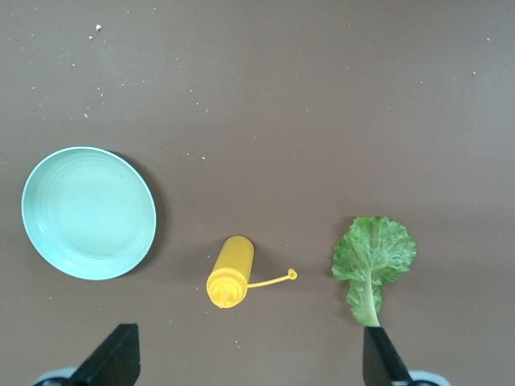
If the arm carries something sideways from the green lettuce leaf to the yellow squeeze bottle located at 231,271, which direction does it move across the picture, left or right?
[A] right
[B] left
[B] left
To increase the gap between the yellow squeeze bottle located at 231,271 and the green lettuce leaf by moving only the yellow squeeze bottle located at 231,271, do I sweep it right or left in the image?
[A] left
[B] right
[A] left
